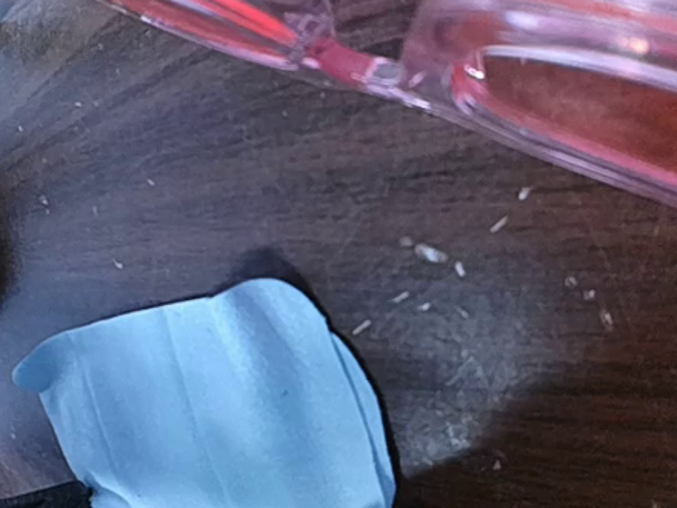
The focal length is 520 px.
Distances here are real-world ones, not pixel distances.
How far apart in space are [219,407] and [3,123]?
134 mm

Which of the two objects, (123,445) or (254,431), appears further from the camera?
(123,445)

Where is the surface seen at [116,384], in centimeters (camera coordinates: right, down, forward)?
(-6.2, 3.5, 13.2)

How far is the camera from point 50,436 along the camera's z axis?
17.3cm

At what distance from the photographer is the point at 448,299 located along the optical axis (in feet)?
0.256

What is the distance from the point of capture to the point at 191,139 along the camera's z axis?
103mm

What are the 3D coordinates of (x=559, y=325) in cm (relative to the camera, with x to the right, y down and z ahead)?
(3.1, 1.0, 6.9)

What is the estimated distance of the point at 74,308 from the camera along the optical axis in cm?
14.2

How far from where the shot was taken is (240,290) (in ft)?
0.330

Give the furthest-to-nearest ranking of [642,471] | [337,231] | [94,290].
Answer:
[94,290] > [337,231] > [642,471]

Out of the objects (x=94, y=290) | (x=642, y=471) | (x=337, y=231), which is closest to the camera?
(x=642, y=471)

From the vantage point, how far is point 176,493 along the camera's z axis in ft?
0.413

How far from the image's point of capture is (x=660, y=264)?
0.197 feet

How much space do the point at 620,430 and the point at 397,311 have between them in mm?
40

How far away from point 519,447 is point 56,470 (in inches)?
7.31

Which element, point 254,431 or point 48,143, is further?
point 48,143

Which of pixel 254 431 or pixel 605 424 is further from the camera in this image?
pixel 254 431

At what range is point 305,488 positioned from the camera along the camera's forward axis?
0.099 metres

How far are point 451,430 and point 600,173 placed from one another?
0.047 metres

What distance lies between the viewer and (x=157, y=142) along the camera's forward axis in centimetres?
11.0

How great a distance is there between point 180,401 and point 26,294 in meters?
0.088

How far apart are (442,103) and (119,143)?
8.2 cm

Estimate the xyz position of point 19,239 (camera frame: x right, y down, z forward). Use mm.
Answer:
(-112, -6, 160)
